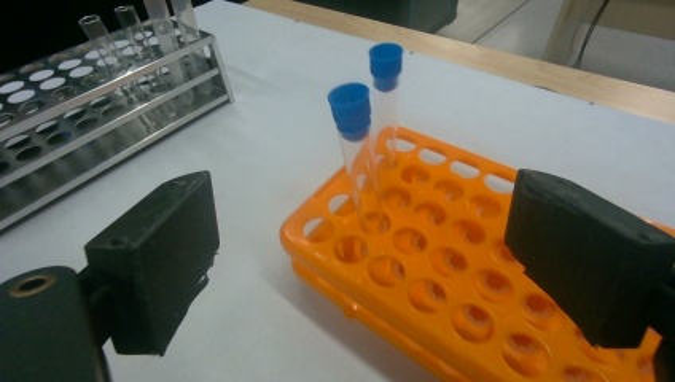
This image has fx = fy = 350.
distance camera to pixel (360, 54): 43.3 centimeters
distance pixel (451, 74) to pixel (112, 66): 33.5 centimeters
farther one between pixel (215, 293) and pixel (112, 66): pixel (112, 66)
